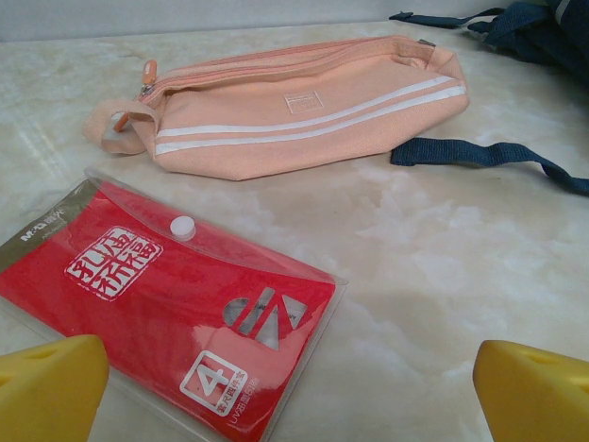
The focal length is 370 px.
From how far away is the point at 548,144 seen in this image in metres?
0.245

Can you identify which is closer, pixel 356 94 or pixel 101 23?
pixel 356 94

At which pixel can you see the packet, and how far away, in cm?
(170, 295), 16.7 cm

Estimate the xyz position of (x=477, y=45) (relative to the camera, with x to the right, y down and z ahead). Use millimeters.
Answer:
(166, -159, 338)

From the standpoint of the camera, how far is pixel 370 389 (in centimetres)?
14.8

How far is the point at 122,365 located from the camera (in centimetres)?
14.9

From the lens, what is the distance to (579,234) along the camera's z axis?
7.70 inches

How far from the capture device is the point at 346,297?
175 millimetres

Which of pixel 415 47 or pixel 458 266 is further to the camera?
pixel 415 47

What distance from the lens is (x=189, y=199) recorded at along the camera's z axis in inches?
8.53

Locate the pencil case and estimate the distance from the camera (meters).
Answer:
[302, 110], 0.247 meters

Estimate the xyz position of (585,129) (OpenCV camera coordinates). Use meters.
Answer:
(0.198, -0.062, 0.254)

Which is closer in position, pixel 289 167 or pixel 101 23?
pixel 289 167

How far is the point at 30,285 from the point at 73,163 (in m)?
0.098

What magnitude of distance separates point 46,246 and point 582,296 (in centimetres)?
26.2

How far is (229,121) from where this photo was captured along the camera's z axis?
0.782 feet

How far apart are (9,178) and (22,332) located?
0.121m

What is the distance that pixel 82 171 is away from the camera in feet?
0.774

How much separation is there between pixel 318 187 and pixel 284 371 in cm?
11.1
